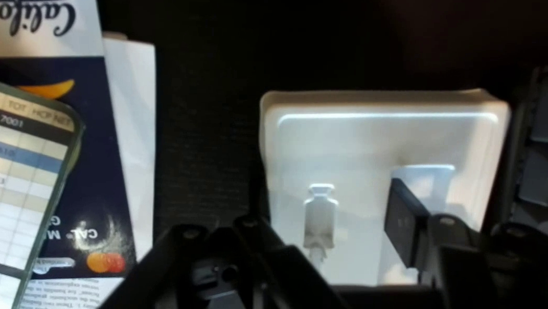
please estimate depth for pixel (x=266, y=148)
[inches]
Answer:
5.9
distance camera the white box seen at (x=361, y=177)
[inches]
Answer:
6.1
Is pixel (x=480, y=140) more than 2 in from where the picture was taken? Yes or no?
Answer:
Yes.
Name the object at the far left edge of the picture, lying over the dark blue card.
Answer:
a scorecard with a printed grid
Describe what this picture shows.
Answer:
A black gripper reaches over a white plastic case with molded recesses on a dark surface, with a scorecard, a dark blue card with a Mastercard-style logo and some papers at the left and part of a keyboard at the right edge.
